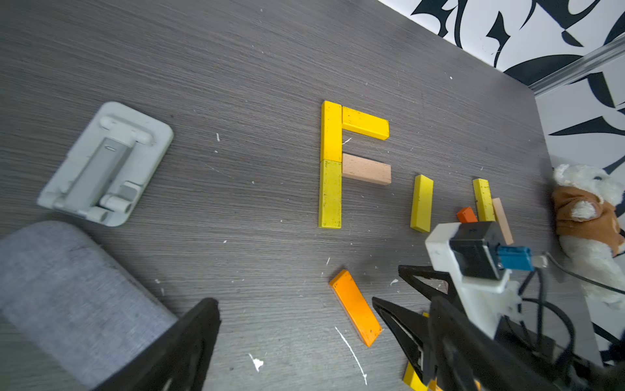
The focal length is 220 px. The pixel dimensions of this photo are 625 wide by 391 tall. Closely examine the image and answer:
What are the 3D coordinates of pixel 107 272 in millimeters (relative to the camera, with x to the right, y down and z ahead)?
(-177, 66, 182)

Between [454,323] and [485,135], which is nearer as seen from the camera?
[454,323]

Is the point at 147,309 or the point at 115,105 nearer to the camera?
the point at 147,309

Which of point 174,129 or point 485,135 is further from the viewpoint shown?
point 485,135

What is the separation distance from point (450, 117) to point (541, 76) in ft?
1.754

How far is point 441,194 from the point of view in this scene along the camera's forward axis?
40.8cm

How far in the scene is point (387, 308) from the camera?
0.745ft

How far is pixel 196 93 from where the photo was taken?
27.1 cm

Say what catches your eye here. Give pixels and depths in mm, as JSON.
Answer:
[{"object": "white stand", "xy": [105, 162], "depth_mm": 203}]

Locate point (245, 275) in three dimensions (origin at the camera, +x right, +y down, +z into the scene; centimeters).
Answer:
(-8.2, 9.2, 24.6)

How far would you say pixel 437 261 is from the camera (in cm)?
18.0

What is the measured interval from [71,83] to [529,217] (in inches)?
32.52

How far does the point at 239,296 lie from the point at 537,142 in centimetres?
84.9

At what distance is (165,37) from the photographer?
272 millimetres

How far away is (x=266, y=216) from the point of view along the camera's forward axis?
27.1 cm

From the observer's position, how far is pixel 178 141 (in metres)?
0.251

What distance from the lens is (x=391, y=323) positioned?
0.757 feet

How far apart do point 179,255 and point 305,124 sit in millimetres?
223
